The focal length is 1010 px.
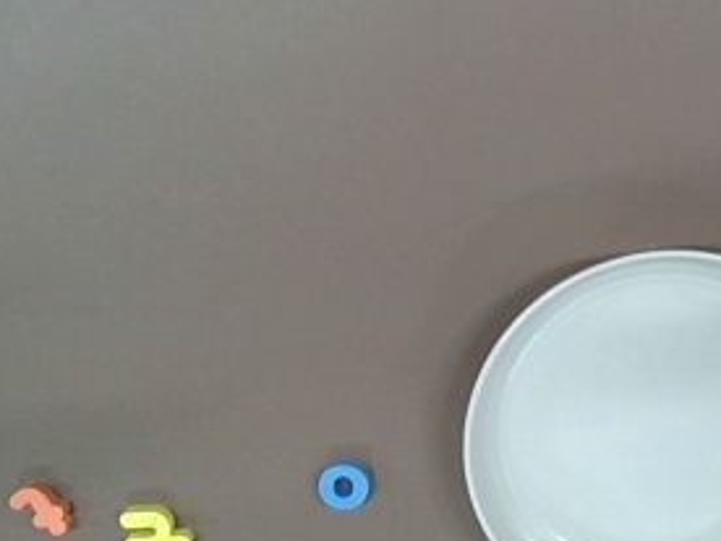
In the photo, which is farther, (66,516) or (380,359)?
(66,516)

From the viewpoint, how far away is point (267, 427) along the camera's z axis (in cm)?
52.9

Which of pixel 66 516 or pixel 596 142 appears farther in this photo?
pixel 66 516

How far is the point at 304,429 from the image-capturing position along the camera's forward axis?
527mm

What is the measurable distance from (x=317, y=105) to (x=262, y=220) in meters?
0.062

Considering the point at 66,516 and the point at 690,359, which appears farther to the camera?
the point at 66,516

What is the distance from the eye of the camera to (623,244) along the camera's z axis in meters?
0.480

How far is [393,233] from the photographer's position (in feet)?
1.621

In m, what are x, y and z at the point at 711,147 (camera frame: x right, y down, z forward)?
(0.167, -0.059, 0.462)

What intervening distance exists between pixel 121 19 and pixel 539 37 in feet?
0.632

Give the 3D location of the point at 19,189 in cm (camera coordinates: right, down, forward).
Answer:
(-15.9, -3.9, 51.3)

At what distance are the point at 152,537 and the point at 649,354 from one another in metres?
0.269

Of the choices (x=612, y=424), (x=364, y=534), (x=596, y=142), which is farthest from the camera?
(x=364, y=534)

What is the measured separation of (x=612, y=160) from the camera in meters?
0.470

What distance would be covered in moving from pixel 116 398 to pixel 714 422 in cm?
30.0

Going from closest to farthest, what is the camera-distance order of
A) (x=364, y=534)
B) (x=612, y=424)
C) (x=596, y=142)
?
(x=596, y=142), (x=612, y=424), (x=364, y=534)

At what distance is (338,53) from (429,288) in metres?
0.121

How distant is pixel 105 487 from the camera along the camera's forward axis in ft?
1.799

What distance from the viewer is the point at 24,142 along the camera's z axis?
0.507 metres

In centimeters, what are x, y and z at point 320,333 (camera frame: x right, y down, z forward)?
(-1.8, 3.1, 51.2)

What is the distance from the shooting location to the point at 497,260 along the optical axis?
490 mm

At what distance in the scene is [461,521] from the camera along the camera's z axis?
0.529 m

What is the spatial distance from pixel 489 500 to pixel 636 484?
3.02 inches
